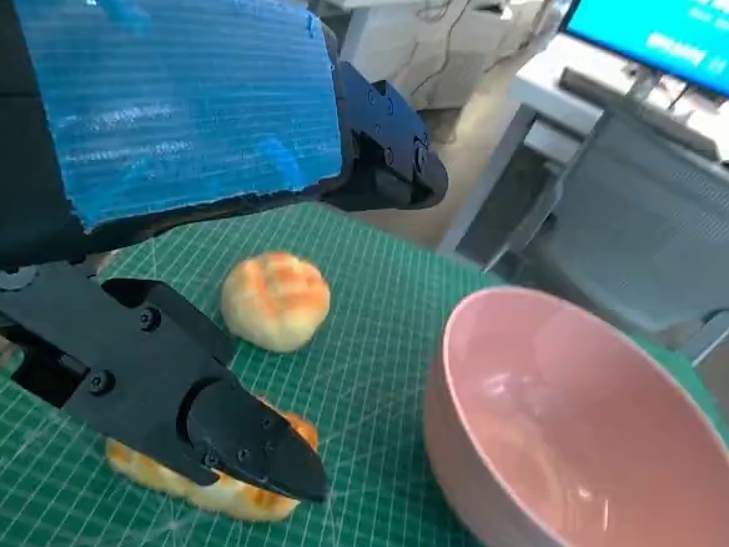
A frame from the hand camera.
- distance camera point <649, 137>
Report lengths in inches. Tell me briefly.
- Roughly 38.8 inches from the viewpoint.
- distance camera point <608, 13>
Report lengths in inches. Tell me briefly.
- Roughly 44.9 inches from the viewpoint.
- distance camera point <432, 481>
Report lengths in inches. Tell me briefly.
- Roughly 12.6 inches from the viewpoint.
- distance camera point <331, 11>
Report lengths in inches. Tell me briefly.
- Roughly 54.8 inches from the viewpoint.
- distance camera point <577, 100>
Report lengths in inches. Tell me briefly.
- Roughly 45.9 inches from the viewpoint.
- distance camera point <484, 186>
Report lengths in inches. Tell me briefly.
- Roughly 64.5 inches from the viewpoint.
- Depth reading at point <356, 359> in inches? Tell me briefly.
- Its depth is about 14.8 inches.
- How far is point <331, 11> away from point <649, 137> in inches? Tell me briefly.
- Roughly 36.0 inches.
